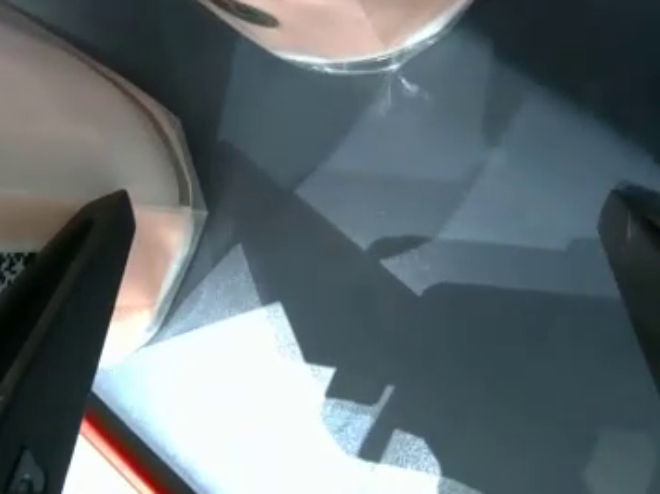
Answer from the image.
The z-distance from the camera to the point at (x=402, y=207) is 141 mm.
Taking depth into account, the point at (x=532, y=201) and the point at (x=402, y=207) are 28 mm apart.
Seen from the camera, the point at (x=149, y=489) lies at a depth of 166 mm.
The depth of the point at (x=488, y=138) is 136 mm.
The point at (x=465, y=104) sits 138 mm from the camera.
The z-distance from the camera to the point at (x=532, y=201) is 134 mm.
The point at (x=592, y=45) lies at roughly 130 mm from the camera.
From the viewpoint of this photo, the point at (x=151, y=158) is 137 mm away.
